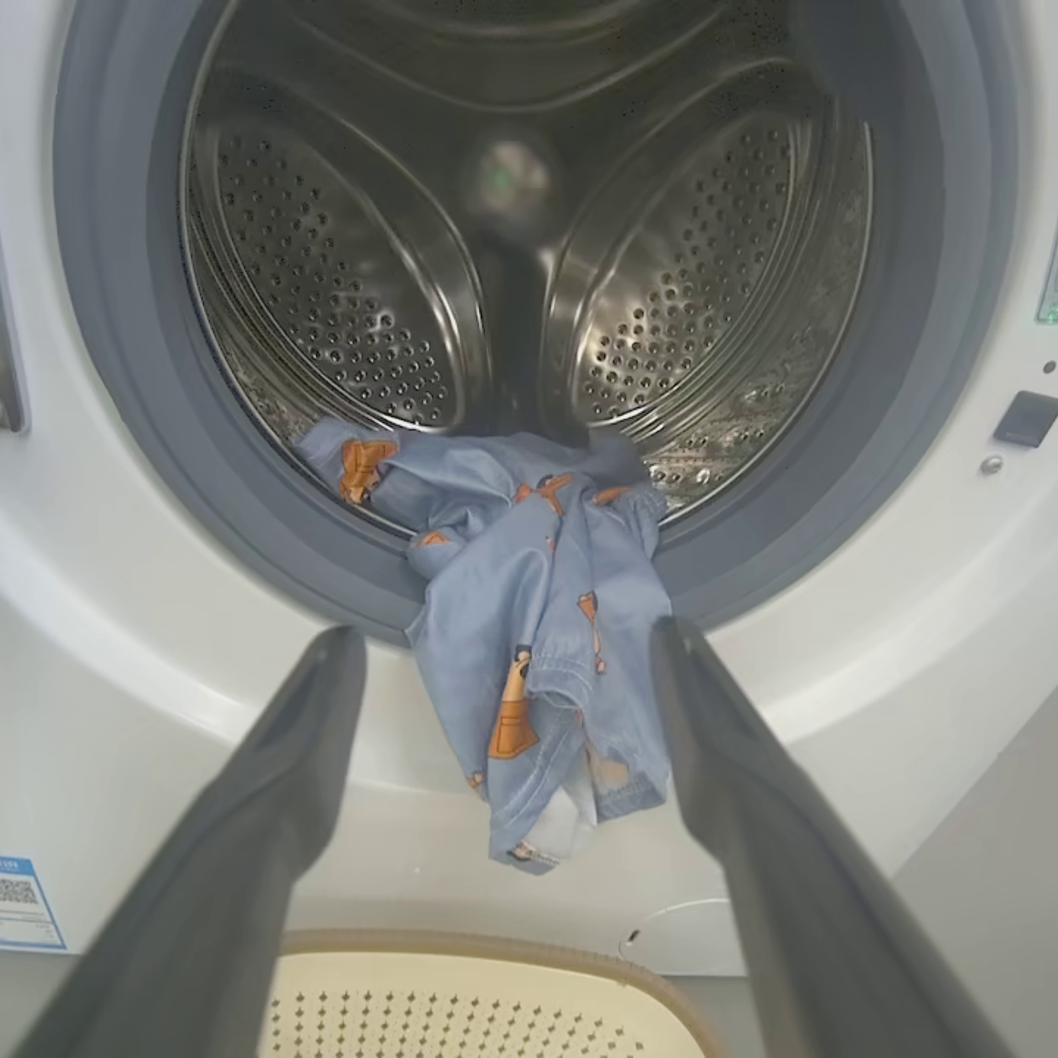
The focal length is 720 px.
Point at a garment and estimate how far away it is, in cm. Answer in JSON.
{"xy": [531, 512], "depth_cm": 33.8}
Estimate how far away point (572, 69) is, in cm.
45.9
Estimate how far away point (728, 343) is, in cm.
57.5
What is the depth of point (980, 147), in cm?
21.9
